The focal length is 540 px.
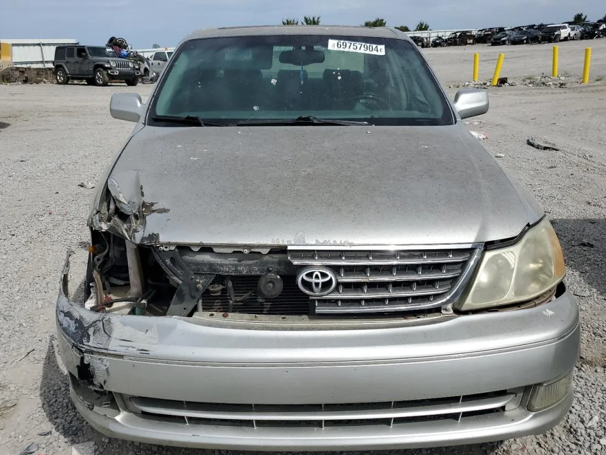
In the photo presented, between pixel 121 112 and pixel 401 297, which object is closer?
pixel 401 297

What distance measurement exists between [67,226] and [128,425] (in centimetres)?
364

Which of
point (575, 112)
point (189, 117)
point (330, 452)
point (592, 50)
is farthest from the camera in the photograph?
point (592, 50)

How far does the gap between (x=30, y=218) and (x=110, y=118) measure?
340 inches

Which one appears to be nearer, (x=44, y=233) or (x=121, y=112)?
(x=121, y=112)

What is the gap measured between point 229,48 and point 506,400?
102 inches

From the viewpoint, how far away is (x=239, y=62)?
10.9ft

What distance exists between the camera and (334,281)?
189cm

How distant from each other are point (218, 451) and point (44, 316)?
1757 mm

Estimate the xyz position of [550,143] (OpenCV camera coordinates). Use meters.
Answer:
(4.16, -1.41, 9.14)

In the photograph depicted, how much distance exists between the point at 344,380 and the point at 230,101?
6.38ft

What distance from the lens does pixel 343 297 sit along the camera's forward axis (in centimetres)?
190

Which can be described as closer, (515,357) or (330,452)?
(515,357)

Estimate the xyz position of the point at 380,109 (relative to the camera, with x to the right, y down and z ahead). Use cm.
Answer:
(45, -69, 316)

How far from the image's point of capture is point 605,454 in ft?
7.40

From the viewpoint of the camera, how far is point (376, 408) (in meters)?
1.86

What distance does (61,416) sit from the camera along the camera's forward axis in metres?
2.52

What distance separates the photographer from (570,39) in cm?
4517

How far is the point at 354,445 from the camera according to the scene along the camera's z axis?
183 cm

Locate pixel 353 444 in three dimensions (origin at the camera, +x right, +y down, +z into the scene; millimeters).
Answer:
(169, 728, 1828)

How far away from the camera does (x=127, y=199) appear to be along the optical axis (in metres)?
2.18

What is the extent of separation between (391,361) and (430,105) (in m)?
1.88

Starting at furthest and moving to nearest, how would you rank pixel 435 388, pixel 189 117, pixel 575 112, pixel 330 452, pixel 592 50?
pixel 592 50 → pixel 575 112 → pixel 189 117 → pixel 330 452 → pixel 435 388
